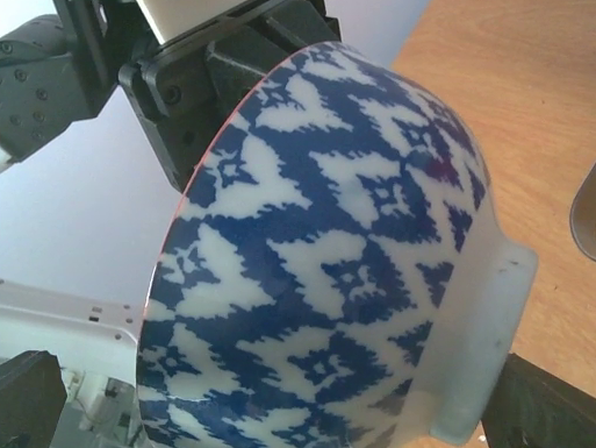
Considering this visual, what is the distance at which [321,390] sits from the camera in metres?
0.078

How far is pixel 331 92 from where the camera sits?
0.280 ft

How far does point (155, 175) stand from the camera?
0.641m

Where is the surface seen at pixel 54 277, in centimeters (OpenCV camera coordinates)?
(-37.5, 8.2, 67.8)

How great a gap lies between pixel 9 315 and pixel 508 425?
0.387 meters

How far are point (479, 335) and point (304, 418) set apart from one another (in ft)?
0.117

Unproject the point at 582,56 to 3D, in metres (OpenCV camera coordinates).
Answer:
(0.205, -0.121, 0.338)

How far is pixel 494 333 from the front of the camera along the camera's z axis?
8.7 cm

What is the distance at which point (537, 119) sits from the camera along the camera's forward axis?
351 millimetres

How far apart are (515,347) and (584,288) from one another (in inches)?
2.13

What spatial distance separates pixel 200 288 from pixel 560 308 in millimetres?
267

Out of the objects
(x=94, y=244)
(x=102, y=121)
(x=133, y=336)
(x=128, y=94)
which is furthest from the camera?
(x=94, y=244)

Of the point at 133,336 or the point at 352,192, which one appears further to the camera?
the point at 133,336

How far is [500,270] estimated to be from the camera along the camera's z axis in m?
0.090

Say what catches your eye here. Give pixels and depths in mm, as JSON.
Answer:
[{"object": "patterned bowl", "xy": [340, 279], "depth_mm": 74}]

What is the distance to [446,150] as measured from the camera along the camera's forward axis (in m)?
0.088

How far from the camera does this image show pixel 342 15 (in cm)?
62.4

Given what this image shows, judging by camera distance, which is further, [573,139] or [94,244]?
[94,244]
